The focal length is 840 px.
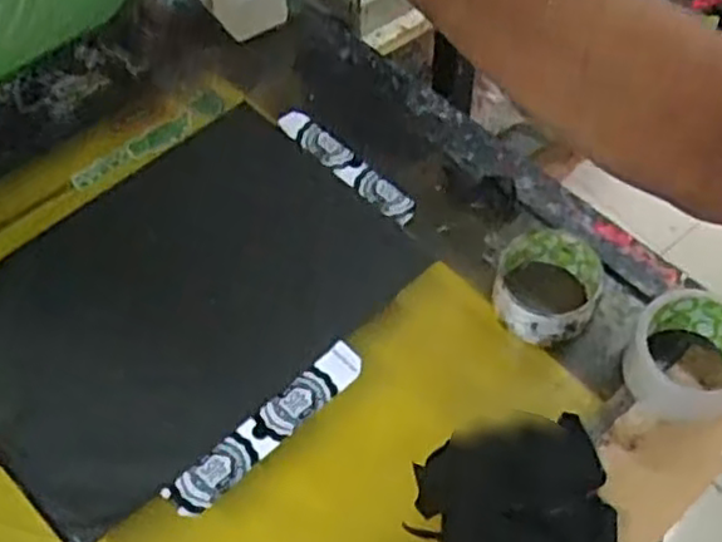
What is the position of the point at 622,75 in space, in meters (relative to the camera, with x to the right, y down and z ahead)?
(0.119, -0.089, 0.380)

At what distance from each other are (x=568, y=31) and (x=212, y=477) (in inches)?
15.42

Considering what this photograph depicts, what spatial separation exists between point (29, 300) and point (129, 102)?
0.791ft

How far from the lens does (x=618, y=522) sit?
1.897 ft

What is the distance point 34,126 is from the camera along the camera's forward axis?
0.786 meters

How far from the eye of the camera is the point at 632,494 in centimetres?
58.6

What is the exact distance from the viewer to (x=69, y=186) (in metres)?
0.787

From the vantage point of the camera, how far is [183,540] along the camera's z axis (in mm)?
631

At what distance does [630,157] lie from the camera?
400 mm

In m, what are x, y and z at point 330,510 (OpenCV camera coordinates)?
(-0.023, 0.181, 0.636)

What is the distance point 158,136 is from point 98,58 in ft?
0.289

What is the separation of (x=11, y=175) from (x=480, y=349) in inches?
17.39

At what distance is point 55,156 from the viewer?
0.788 meters

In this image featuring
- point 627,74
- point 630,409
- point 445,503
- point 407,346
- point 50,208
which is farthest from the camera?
point 50,208

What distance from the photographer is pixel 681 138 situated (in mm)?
387

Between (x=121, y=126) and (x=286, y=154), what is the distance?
17.8cm

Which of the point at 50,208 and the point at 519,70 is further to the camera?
the point at 50,208

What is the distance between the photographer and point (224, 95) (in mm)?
851

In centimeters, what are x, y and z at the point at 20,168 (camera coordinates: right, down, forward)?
(-30.3, -9.1, 77.4)

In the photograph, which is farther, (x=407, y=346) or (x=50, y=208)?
(x=50, y=208)

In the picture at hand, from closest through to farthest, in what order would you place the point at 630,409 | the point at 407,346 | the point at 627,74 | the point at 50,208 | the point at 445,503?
the point at 627,74 < the point at 445,503 < the point at 630,409 < the point at 407,346 < the point at 50,208

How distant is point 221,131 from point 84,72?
0.162 m

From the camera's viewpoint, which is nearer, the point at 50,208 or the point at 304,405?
the point at 304,405
